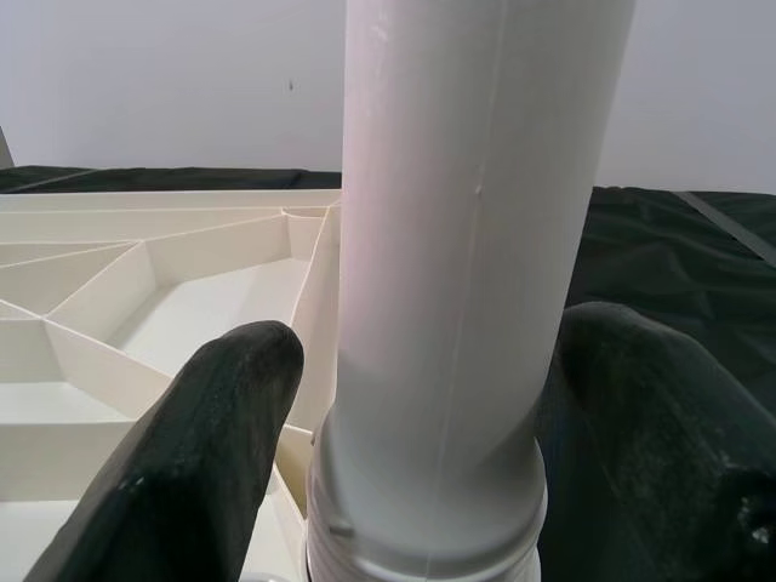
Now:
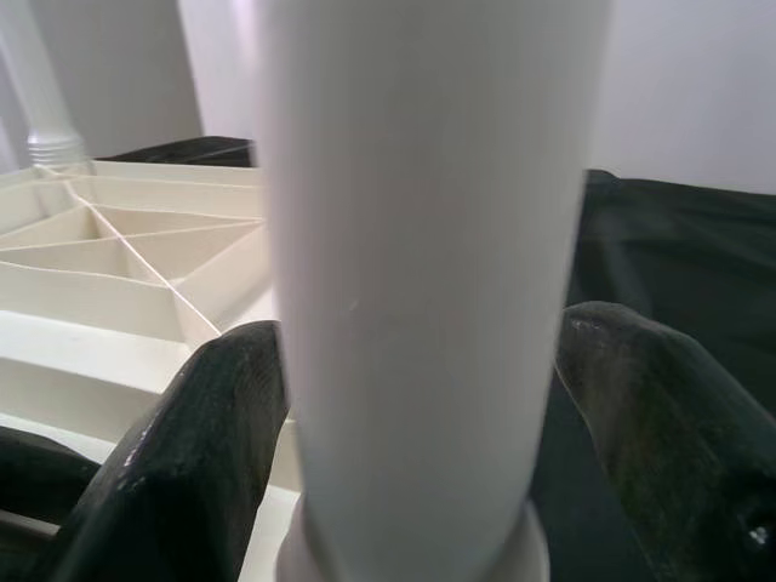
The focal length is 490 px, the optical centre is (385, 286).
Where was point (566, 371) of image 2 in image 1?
on the gripper
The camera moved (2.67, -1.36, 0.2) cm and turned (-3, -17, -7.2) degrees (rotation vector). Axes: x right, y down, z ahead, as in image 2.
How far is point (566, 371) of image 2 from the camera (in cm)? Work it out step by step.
Match in image 1: it moves with the camera, so can't triangulate
Depth ≈ 9.0 cm
